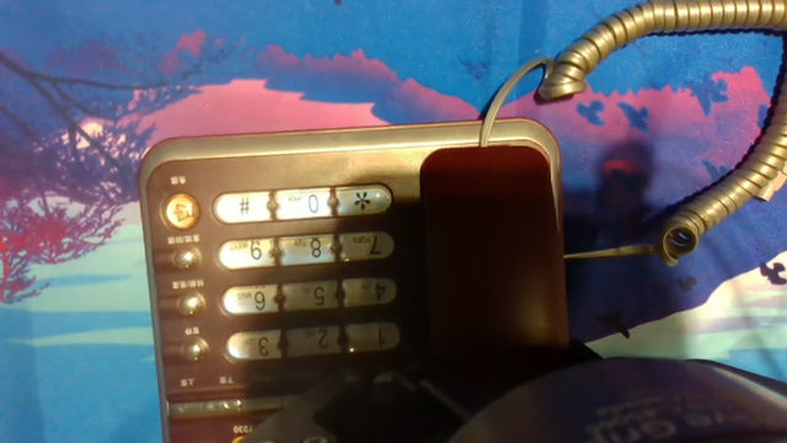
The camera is 9.8 in above the table.
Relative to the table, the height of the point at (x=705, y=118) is 0.0 in.
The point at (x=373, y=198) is 1.2 in above the table.
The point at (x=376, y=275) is 1.4 in above the table.
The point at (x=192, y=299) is 1.4 in above the table.
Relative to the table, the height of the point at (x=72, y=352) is 0.0 in.
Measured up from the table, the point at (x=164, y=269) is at 1.3 in.
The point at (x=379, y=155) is 1.1 in above the table.
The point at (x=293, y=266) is 1.4 in above the table.
